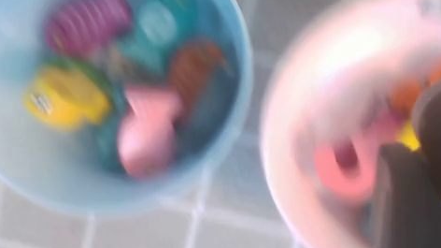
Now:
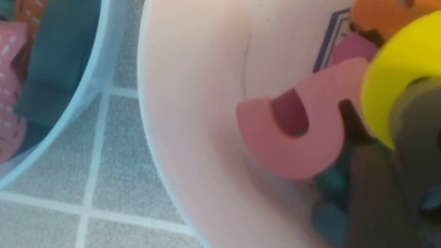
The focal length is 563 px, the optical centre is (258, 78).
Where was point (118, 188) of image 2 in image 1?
[220, 197]
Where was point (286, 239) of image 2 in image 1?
[337, 239]
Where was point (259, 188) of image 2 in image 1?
[319, 206]
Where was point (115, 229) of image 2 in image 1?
[217, 224]
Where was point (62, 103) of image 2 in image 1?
[205, 146]
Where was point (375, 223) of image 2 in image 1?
on the gripper
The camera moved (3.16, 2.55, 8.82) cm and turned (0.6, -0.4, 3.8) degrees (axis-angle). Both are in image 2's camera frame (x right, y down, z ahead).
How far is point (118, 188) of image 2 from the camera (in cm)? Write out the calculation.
In image 1: (220, 197)
Lens distortion: small
With the camera's turn undone = (220, 197) rotated by (-0.6, 0.4, -3.8) degrees = (232, 205)
Shift in x = 232 - 118 = 114 px
Pixels from centre = 232 - 258 = -26 px
Depth = (focal length * move right - pixels from centre * move ahead) / shift = (563 * 3.16 - (-26) * 8.82) / 114 = (1779.08 - (-229.32)) / 114 = 2008.4 / 114 = 17.6 cm
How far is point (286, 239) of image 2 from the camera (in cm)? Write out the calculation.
In image 1: (337, 239)
Lens distortion: small
With the camera's turn undone = (337, 239) rotated by (-0.6, 0.4, -3.8) degrees = (352, 240)
Shift in x = 352 - 286 = 66 px
Pixels from centre = 352 - 258 = 94 px
Depth = (focal length * move right - pixels from centre * move ahead) / shift = (563 * 3.16 - 94 * 8.82) / 66 = (1779.08 - 829.08) / 66 = 950 / 66 = 14.4 cm
